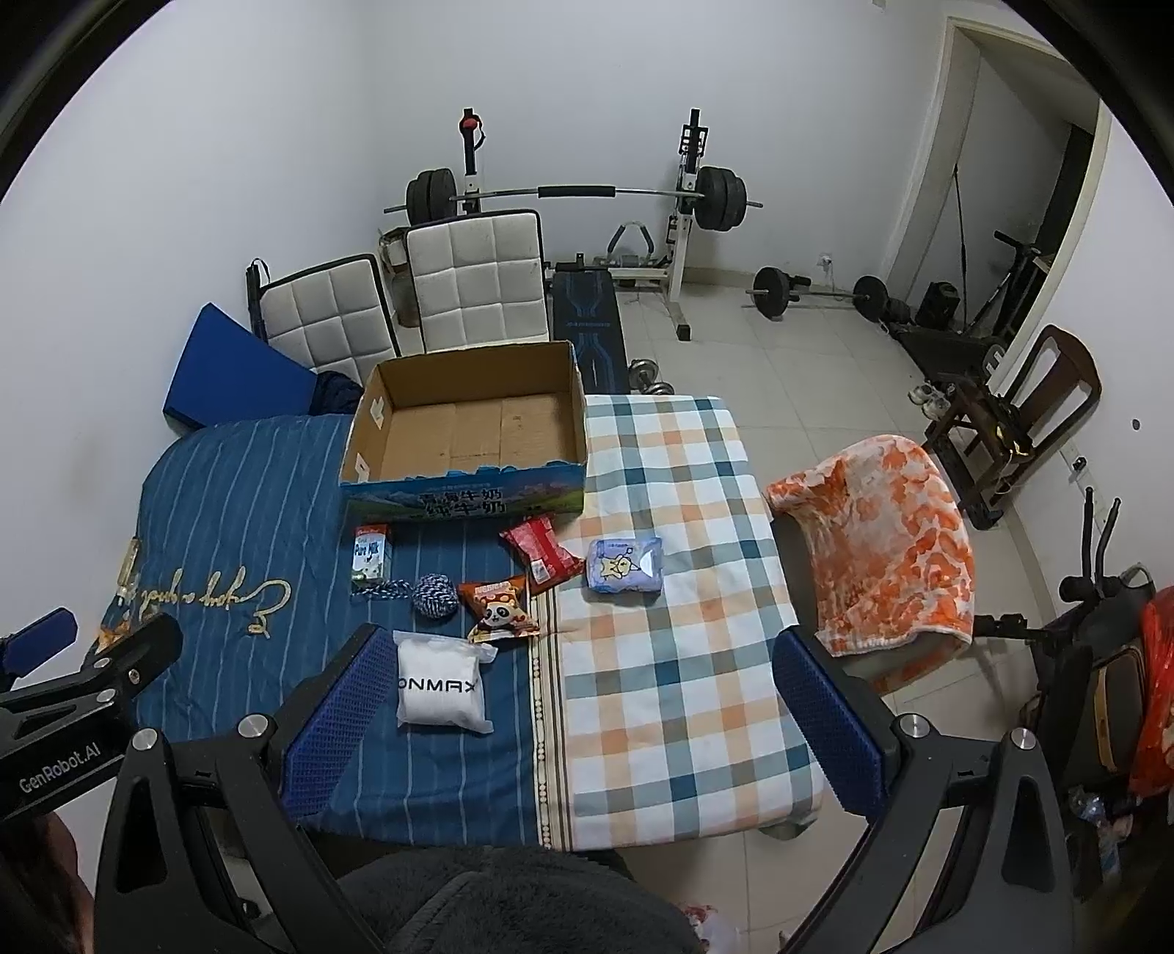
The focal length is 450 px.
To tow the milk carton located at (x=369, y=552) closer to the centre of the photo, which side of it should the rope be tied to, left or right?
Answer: right
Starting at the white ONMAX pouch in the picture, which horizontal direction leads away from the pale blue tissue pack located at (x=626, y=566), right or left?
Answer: left
